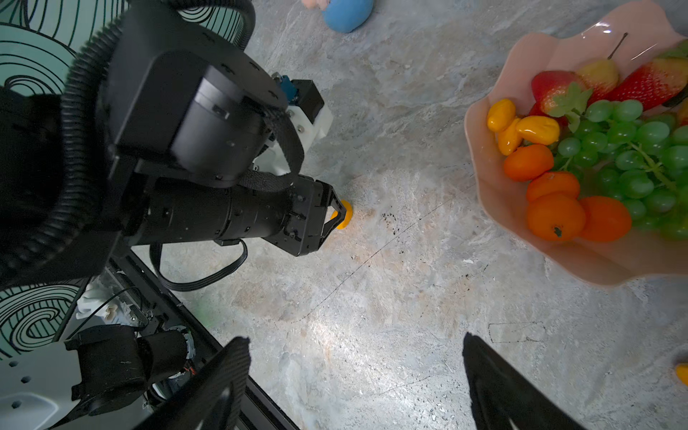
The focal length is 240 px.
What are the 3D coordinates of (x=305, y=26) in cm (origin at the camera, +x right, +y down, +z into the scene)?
(-9.1, -32.2, 44.8)

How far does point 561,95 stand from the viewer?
0.764 ft

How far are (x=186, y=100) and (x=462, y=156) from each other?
0.301 metres

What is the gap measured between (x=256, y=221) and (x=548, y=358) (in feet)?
1.039

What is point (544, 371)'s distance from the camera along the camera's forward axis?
0.251 metres

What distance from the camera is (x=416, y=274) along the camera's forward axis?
0.308 m

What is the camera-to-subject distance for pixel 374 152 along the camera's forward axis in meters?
0.357

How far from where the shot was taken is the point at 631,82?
0.233 metres

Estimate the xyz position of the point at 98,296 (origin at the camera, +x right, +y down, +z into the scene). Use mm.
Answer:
(-484, 151, 457)

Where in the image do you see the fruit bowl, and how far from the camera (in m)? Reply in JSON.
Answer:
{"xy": [484, 194], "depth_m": 0.245}

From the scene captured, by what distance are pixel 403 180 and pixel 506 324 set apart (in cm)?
19.8

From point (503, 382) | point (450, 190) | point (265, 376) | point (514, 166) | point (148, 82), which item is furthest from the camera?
point (265, 376)

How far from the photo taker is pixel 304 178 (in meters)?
0.216

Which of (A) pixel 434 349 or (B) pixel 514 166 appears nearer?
(B) pixel 514 166

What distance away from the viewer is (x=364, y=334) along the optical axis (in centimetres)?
31.4

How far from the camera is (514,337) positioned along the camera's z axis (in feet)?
0.868

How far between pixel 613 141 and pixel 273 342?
0.449 meters

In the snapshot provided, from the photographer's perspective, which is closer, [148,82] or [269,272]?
[148,82]
